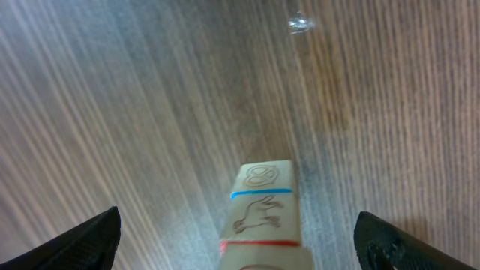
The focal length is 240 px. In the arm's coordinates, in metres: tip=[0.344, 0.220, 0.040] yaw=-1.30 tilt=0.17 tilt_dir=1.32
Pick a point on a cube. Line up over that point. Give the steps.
Cube: pixel (264, 177)
Where the gripper would land: (237, 223)
Gap right in the image ~ 0.008 m
Gap up in the image ~ 0.004 m
Image right, in the arm's axes = (cos(yaw), sin(yaw)) = (cos(-1.30), sin(-1.30)) = (0.267, -0.964)
Image up, in the arm's axes = (-sin(yaw), cos(yaw)) = (0.964, 0.267)
Move = gap right * image right + gap up * image up = 0.008 * (0.267, -0.964) + 0.004 * (0.964, 0.267) = (0.006, -0.007) m
Goal = tip + move = (0.344, 0.220) + (0.006, -0.007) = (0.350, 0.213) m
Length of the move = sqrt(0.006**2 + (-0.007)**2) = 0.009 m
Lined up to begin with (within 0.02 m)? 0.009 < 0.02, so yes
